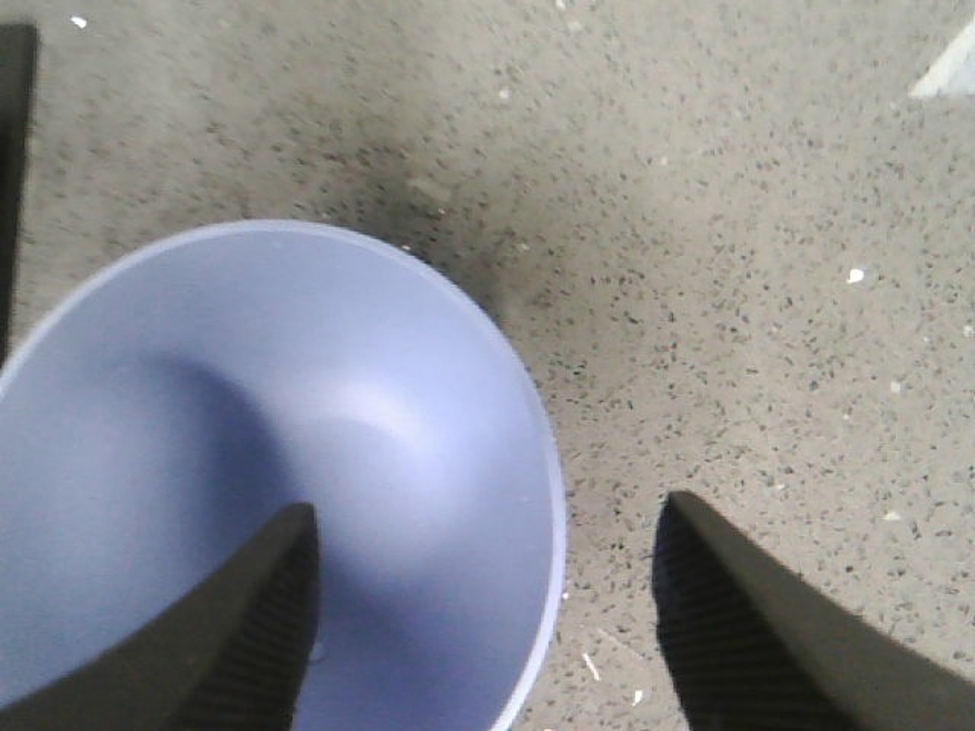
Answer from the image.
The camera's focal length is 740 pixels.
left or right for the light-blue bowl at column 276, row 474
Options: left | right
left
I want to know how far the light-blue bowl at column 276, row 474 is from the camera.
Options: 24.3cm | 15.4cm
24.3cm
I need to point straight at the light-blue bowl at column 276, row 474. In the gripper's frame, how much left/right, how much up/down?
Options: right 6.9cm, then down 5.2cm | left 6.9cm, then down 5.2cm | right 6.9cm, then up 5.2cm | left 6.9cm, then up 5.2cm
left 6.9cm, then down 5.2cm
